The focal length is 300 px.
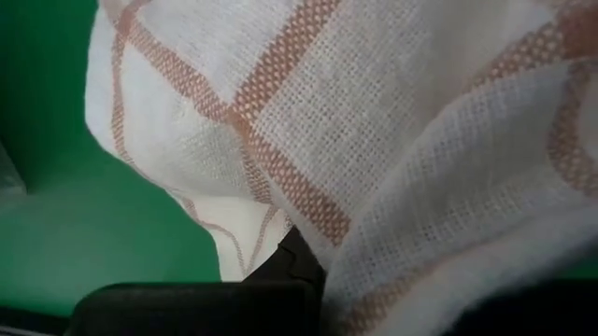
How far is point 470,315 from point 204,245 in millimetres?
198

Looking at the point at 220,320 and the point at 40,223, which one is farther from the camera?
the point at 40,223

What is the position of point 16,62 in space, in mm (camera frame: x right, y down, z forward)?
(-162, -62, 170)

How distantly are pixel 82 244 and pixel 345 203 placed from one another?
0.821 feet

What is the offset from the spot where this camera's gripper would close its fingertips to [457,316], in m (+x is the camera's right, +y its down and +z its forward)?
(0.009, -0.001, -0.072)

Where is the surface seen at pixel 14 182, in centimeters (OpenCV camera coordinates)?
(-20.4, 0.8, 21.3)

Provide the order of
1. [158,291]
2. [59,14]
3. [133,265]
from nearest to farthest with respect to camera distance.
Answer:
[158,291] < [59,14] < [133,265]

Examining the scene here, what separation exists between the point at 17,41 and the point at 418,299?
22.9 cm

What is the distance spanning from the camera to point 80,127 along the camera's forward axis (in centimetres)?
18.5

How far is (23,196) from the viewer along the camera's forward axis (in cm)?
22.1

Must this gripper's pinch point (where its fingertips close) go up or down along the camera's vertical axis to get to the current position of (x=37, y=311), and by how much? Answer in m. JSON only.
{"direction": "down", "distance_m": 0.118}

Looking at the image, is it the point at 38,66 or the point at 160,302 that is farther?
the point at 38,66

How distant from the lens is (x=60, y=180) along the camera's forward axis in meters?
0.209

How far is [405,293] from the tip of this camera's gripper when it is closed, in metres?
0.057

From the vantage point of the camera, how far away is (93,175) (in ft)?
0.659

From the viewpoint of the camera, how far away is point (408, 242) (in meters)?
0.064

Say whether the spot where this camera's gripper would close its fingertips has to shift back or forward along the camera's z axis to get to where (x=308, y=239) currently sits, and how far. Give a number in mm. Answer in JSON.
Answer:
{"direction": "back", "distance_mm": 34}

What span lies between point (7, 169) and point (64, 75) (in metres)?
0.095

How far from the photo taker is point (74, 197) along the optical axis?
214 mm

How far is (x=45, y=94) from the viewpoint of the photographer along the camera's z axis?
178 millimetres

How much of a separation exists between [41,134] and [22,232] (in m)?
0.105

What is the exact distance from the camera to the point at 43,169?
0.207 m

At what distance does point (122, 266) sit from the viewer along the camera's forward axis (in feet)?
0.774

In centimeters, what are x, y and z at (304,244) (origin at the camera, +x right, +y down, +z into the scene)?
(0.1, 1.8, 7.5)

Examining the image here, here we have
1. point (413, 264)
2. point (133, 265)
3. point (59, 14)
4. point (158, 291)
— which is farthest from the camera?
point (133, 265)

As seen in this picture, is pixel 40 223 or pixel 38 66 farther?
pixel 40 223

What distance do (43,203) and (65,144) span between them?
65 mm
